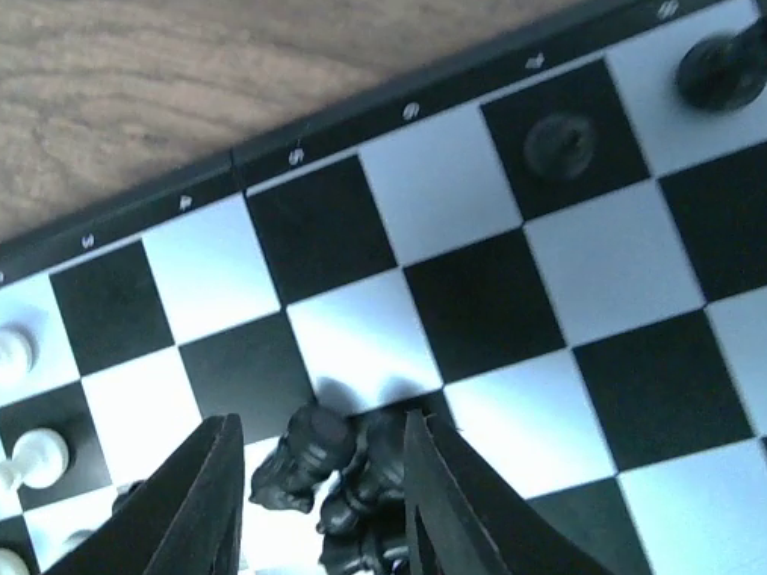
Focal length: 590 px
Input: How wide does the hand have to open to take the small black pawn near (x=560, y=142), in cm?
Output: about 1.6 cm
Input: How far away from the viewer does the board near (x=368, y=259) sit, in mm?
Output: about 152 mm
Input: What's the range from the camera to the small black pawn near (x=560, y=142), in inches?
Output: about 5.5 in
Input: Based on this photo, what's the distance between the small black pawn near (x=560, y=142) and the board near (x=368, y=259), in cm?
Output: about 5.4 cm
